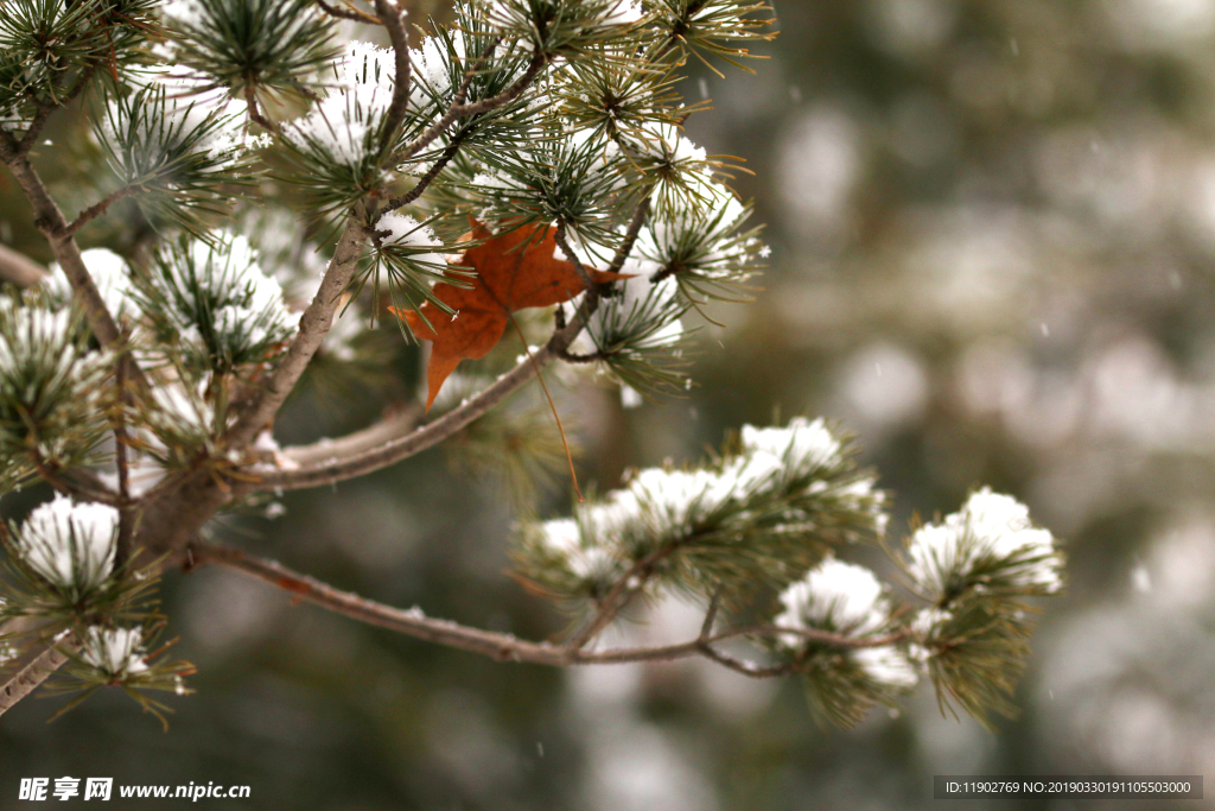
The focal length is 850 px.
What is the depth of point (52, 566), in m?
0.260
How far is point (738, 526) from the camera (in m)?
0.370
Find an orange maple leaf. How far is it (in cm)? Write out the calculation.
Position in the image: (494, 296)
Opposite edges: (427, 366), (554, 249)
Apparent size = √((554 - 427)² + (366 - 249)²) = 173 px
Real size ≈ 5.6 cm
Depth = focal length × real size / apparent size = 850 × 5.6 / 173 = 27.5 cm
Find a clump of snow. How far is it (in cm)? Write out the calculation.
Position in the image: (720, 490)
Opposite edges: (546, 531), (871, 480)
Apparent size = √((871 - 546)² + (531 - 480)²) = 329 px
Real size ≈ 14.9 cm
Depth = focal length × real size / apparent size = 850 × 14.9 / 329 = 38.5 cm
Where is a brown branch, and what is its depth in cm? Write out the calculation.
Position in the image: (494, 639)
Opposite edges: (192, 565), (888, 644)
Apparent size = √((888 - 192)² + (644 - 565)²) = 700 px
Real size ≈ 30.1 cm
Depth = focal length × real size / apparent size = 850 × 30.1 / 700 = 36.5 cm
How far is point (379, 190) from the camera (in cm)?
22.1
